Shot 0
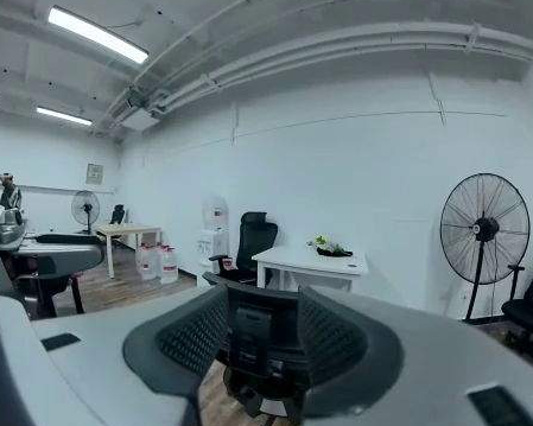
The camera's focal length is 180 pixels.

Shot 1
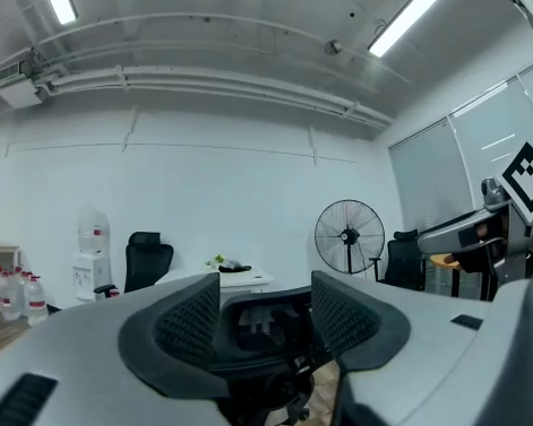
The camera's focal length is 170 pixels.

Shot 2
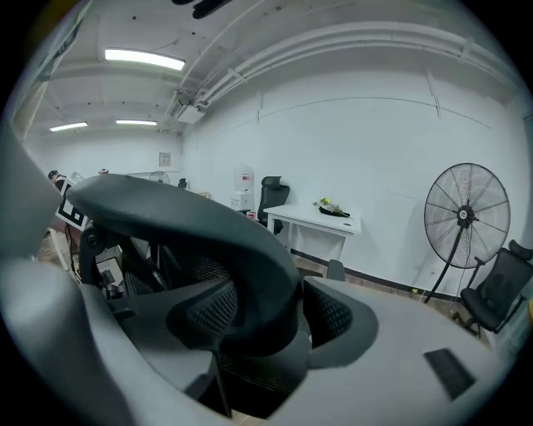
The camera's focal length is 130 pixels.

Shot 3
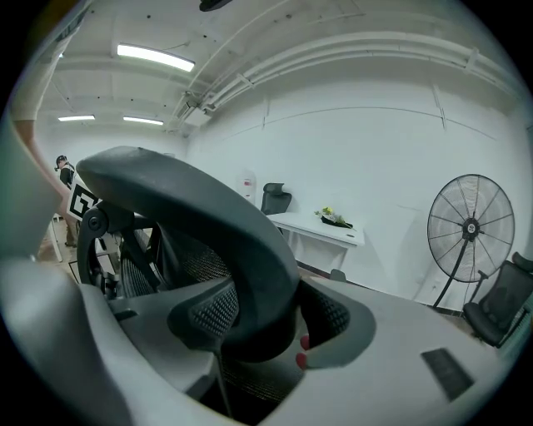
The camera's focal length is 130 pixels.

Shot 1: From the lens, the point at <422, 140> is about 2.11 m away.
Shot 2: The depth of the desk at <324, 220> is 1.16 m.
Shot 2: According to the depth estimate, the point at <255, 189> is 2.36 m from the camera.
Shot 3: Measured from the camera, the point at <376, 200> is 1.20 m away.
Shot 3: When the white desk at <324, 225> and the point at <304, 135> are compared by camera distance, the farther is the point at <304, 135>.
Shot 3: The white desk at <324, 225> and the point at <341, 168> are 0.79 m apart.
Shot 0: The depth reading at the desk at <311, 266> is 1.48 m.
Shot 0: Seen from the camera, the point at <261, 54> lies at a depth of 1.67 m.
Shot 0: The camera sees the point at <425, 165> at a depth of 1.54 m.
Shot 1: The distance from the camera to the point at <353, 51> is 1.51 m.
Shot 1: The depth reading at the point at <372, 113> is 2.34 m.
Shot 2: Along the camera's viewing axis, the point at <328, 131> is 1.43 m out.
